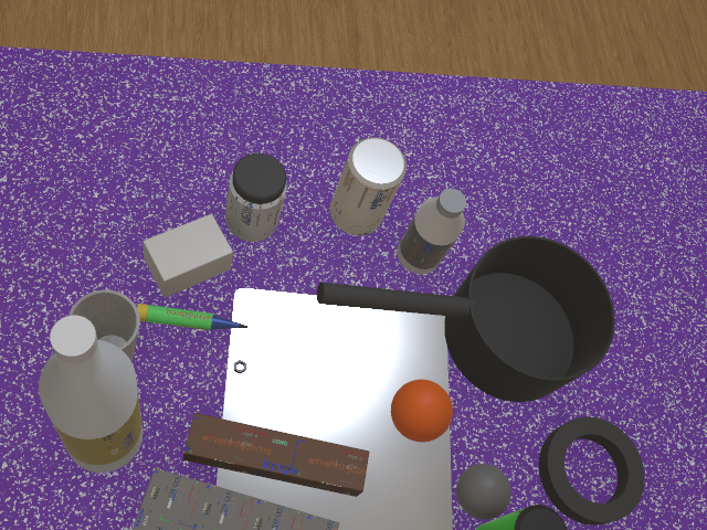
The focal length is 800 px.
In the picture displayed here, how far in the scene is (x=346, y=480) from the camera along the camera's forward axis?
816 mm

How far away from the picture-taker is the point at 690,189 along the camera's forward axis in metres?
1.118

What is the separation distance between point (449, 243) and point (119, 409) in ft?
1.365

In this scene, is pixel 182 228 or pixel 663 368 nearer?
pixel 182 228

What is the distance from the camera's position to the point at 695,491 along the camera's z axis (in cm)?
92.9

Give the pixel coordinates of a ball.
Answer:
(421, 410)

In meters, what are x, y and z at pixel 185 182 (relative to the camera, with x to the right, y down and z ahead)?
(-0.202, -0.098, 0.962)

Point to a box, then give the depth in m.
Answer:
(276,455), 0.813 m

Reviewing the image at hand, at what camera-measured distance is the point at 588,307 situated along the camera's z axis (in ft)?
3.086

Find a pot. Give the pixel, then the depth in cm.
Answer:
(516, 315), 97.2 cm

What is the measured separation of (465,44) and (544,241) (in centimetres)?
120.3

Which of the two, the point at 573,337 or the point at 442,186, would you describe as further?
the point at 442,186

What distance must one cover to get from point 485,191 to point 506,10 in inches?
47.14

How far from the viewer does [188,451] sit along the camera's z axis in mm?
797

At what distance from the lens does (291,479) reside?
823 mm

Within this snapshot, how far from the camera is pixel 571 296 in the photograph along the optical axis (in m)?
0.964

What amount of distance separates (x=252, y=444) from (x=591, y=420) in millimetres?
386

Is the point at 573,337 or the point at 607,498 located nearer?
the point at 607,498

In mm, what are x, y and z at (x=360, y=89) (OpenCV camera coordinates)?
(10, -234, 1074)

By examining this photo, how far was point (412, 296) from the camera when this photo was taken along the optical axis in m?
0.838
